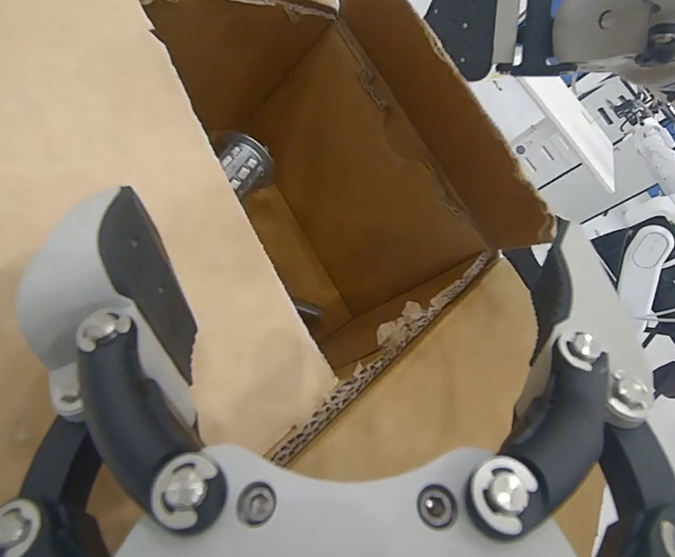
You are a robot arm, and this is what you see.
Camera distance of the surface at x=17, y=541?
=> From the lens, the surface at x=17, y=541 is about 7.1 cm away.
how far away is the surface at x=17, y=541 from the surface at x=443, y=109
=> The distance separating the surface at x=443, y=109 and the surface at x=17, y=541 is roughly 27.6 cm.
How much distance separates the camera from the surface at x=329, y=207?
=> Seen from the camera, the surface at x=329, y=207 lies at a depth of 37.9 cm.
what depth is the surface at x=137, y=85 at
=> From the viewpoint of this photo, the surface at x=137, y=85 is 15.5 cm away.
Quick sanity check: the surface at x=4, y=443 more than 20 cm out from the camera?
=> No.
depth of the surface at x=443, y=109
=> The estimated depth of the surface at x=443, y=109 from the camera is 26.7 cm.
